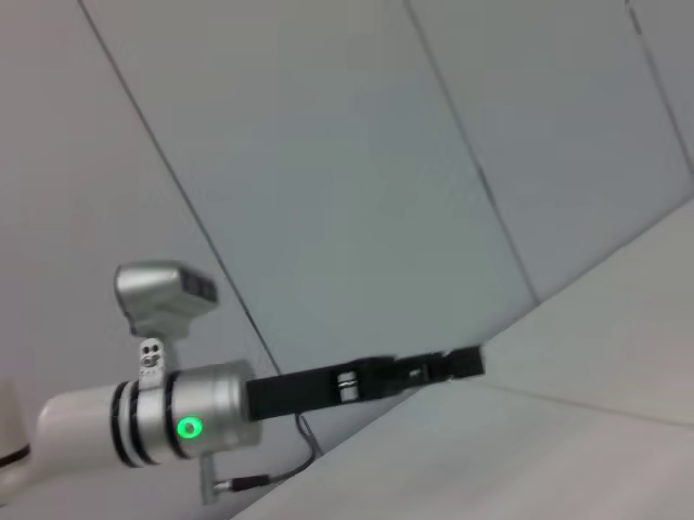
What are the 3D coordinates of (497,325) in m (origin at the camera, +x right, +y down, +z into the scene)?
(0.208, 0.092, 0.949)

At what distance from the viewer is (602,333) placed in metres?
0.79

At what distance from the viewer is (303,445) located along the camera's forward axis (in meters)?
0.85

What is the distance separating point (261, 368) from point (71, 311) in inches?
9.11

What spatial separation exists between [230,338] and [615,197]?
63.4 centimetres

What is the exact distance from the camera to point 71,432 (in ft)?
1.45

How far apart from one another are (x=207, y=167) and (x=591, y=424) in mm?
508

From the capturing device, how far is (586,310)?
34.48 inches

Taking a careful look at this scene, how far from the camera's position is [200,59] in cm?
78.3

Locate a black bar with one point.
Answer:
(455, 363)

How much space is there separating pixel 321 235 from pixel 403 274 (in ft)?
0.43

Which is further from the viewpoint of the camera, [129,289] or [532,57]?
[532,57]

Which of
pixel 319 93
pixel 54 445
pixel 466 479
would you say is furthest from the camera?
pixel 319 93

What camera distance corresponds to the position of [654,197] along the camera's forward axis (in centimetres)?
106.6

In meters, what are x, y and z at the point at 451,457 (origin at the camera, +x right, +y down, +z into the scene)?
(0.102, 0.203, 0.681)

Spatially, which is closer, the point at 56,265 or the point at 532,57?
the point at 56,265

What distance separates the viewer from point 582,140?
1.01 metres

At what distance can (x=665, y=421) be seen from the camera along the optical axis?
576 mm
